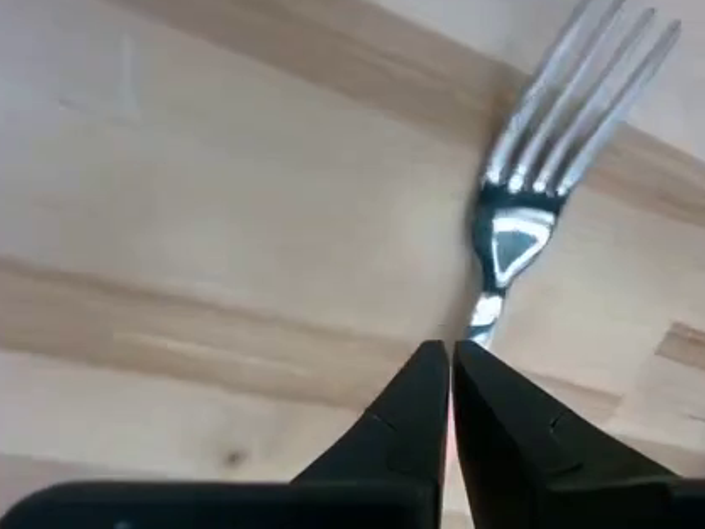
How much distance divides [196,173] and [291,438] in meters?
0.079

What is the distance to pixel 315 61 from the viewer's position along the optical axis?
4.54 inches

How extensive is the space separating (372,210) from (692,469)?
157 millimetres

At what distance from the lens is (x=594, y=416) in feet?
0.554

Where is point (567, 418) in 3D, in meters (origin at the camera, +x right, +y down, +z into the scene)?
(0.029, 0.021, 0.071)

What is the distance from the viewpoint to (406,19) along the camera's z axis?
0.114 m

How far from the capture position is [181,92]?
116 millimetres

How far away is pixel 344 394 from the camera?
6.02 inches

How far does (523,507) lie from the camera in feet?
0.214

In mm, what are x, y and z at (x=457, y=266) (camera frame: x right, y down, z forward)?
(27, 0, 140)

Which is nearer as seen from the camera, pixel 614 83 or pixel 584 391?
pixel 614 83

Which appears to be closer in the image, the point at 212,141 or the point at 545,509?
the point at 545,509

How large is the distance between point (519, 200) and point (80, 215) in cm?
10.0

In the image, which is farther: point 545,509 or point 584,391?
point 584,391

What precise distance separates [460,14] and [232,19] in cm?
4.6

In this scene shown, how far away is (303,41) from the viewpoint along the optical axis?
0.114m

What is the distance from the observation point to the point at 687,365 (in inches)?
6.46
